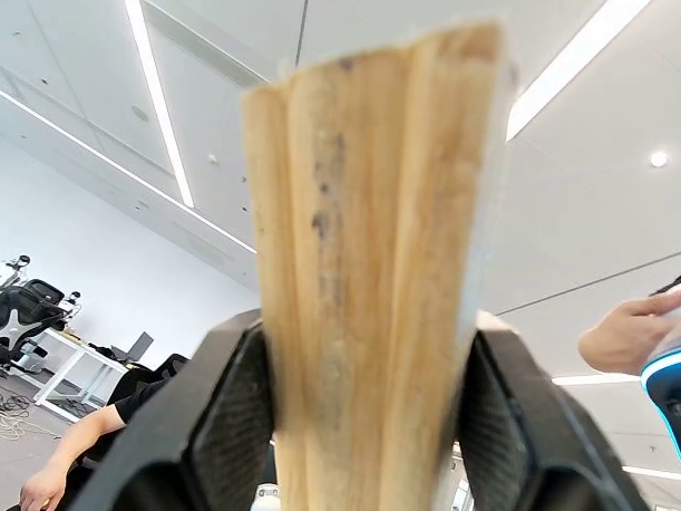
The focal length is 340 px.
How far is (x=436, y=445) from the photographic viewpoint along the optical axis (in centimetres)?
6.8

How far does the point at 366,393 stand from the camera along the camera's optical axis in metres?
0.067

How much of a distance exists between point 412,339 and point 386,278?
1.3 cm

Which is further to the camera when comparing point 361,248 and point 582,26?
point 582,26

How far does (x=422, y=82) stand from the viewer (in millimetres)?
54

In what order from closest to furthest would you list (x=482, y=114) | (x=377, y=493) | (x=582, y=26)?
1. (x=482, y=114)
2. (x=377, y=493)
3. (x=582, y=26)

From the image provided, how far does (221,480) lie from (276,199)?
52 mm

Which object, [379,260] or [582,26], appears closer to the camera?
[379,260]

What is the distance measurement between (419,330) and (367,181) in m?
0.029

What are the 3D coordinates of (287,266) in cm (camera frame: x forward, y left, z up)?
(6.9, 1.1, -0.2)

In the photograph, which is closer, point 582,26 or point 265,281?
point 265,281

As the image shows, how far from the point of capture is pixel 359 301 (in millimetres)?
63

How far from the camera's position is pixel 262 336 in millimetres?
76

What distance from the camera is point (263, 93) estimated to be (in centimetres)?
6.5

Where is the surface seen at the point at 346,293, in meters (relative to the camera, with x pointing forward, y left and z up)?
(0.064, -0.001, -0.007)

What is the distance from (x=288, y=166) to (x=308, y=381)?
44mm

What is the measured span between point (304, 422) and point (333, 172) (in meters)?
0.055

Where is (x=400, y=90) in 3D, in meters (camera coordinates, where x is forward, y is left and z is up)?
(0.057, -0.010, 0.026)

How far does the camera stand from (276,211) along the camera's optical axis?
0.068 meters

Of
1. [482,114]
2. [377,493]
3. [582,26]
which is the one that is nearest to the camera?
[482,114]

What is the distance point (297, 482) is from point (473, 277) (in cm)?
6.6

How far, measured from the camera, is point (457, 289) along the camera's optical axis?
2.32 inches

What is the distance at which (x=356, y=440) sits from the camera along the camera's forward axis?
0.071 metres
